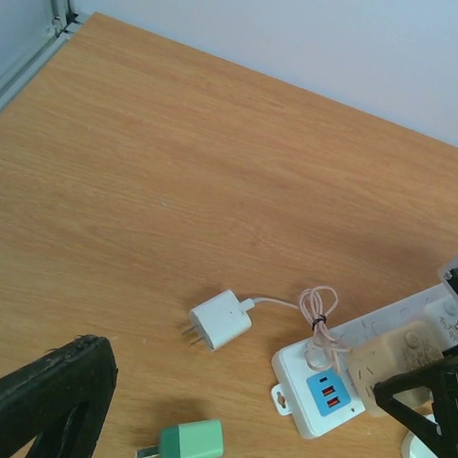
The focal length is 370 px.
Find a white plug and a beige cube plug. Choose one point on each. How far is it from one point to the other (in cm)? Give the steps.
White plug: at (218, 320), depth ≈ 34.0 cm
Beige cube plug: at (401, 350), depth ≈ 28.9 cm
Difference in the image plane ≈ 15.1 cm
Depth difference = 34.0 − 28.9 = 5.1 cm
Distance = √(difference in the image plane² + depth difference²) = √(15.1² + 5.1²) = 15.9 cm
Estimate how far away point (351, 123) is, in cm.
61.5
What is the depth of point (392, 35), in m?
0.54
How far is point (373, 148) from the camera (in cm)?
59.8
